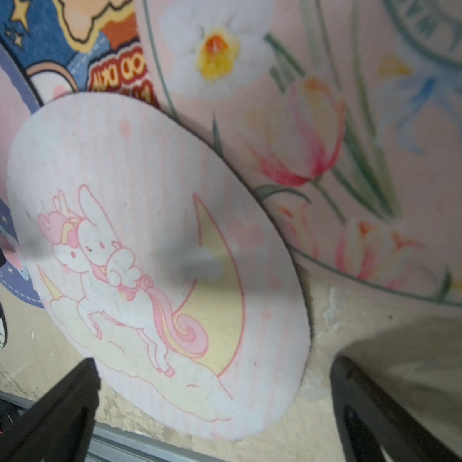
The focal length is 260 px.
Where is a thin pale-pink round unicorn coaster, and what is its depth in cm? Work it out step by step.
Position in the image: (156, 258)
Opposite edges: (30, 118), (284, 411)
Span in the image = sqrt((284 - 30)**2 + (411 - 118)**2) = 388 px
True span ~ 17.6 cm
Distance from the camera = focal length * true span / span in the image = 260 * 17.6 / 388 = 11.8 cm
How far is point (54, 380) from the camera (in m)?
0.241
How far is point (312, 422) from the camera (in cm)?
11.1
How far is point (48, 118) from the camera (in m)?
0.122
